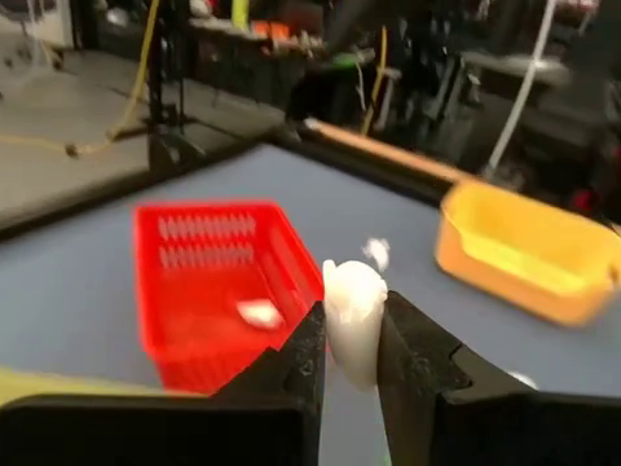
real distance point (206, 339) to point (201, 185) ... 9 inches
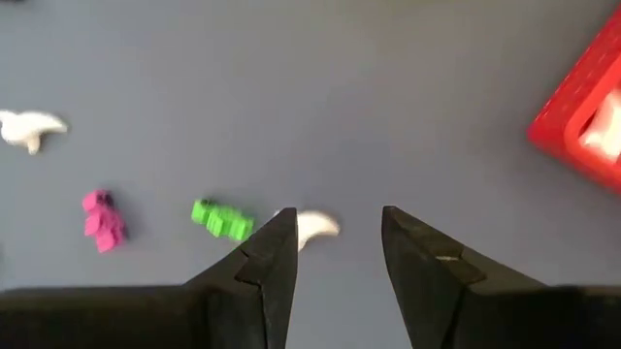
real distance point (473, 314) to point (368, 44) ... 5 inches
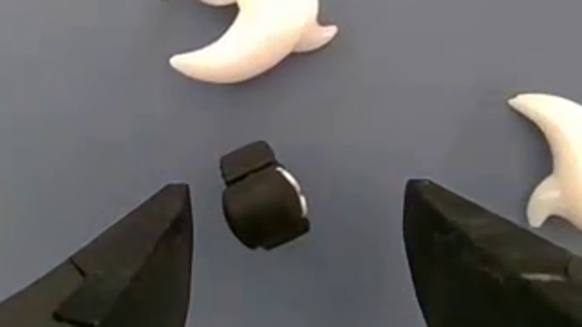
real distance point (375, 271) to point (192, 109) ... 2 inches
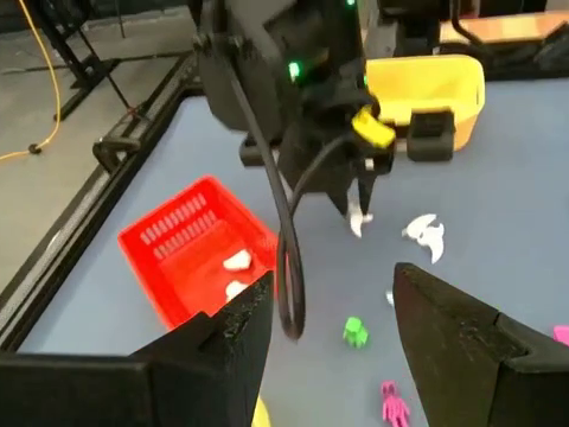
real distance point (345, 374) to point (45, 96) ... 130 inches
